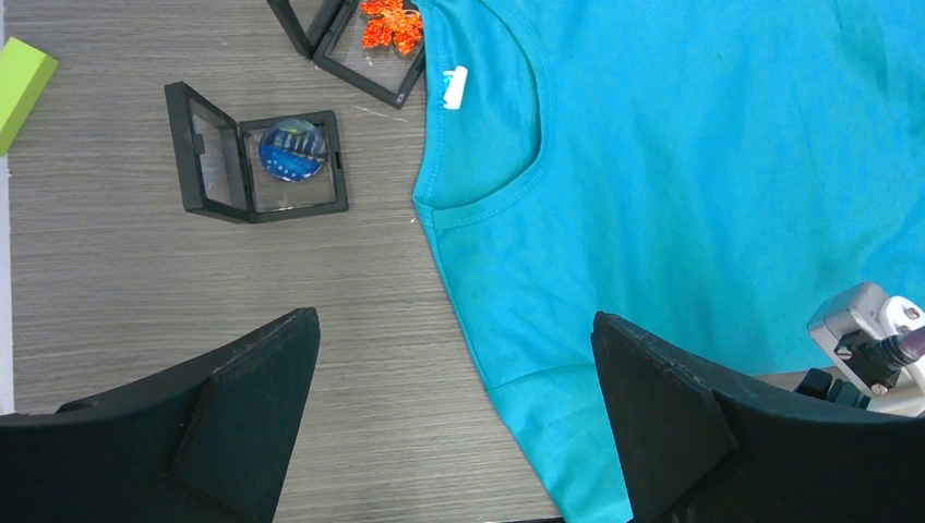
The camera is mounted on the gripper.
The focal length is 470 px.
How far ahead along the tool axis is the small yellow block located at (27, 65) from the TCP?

around 21.2 cm

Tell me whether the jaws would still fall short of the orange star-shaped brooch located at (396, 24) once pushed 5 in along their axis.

yes

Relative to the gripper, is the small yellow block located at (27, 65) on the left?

yes

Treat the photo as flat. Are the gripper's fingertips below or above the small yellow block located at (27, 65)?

below

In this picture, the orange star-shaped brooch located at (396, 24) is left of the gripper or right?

left

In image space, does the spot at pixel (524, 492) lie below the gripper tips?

yes

